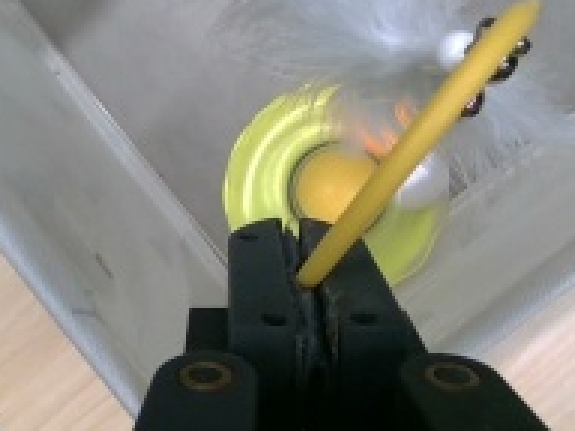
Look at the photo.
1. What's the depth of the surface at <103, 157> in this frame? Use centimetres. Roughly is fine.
About 34 centimetres from the camera.
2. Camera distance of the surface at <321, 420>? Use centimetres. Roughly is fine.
It's 9 centimetres away.
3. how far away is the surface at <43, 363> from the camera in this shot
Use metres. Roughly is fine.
That's 0.39 metres.
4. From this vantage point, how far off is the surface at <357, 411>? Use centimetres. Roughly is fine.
Roughly 8 centimetres.
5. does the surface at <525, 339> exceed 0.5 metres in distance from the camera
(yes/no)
no
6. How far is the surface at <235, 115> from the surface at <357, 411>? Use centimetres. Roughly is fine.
About 30 centimetres apart.
